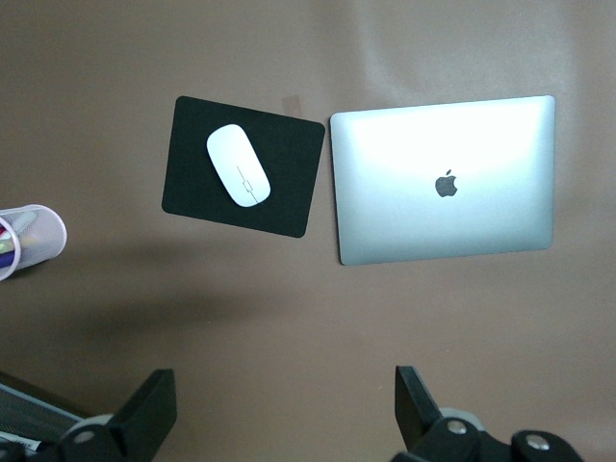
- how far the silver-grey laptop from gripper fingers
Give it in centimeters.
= 42.0
